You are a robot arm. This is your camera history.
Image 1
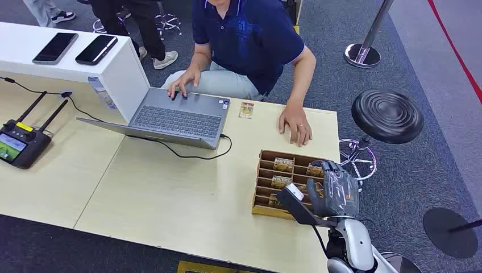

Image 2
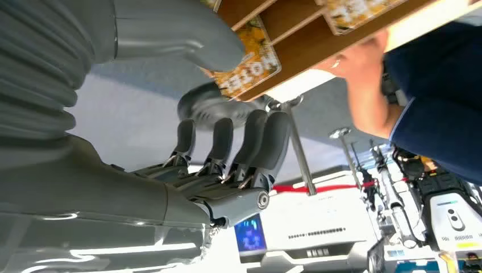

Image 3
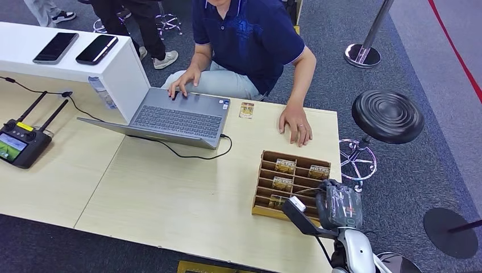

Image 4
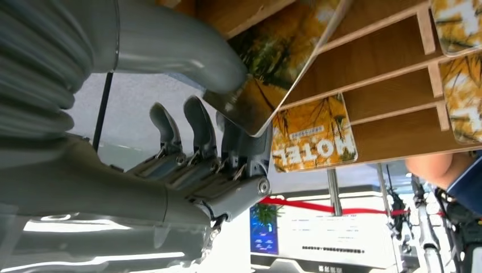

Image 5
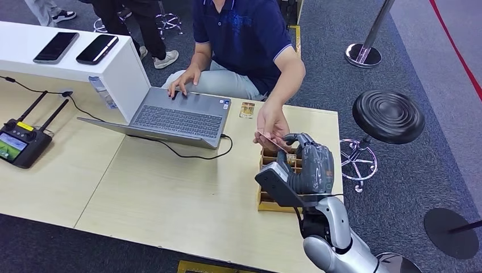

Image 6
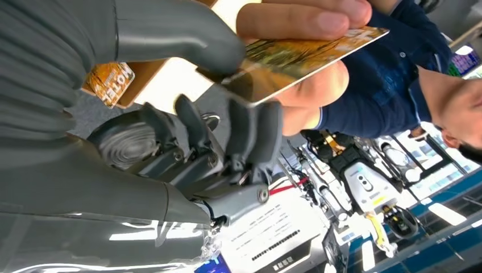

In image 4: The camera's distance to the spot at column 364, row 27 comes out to 8.4 cm.
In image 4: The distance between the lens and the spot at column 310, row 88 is 11.6 cm.
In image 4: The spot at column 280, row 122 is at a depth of 14.4 cm.
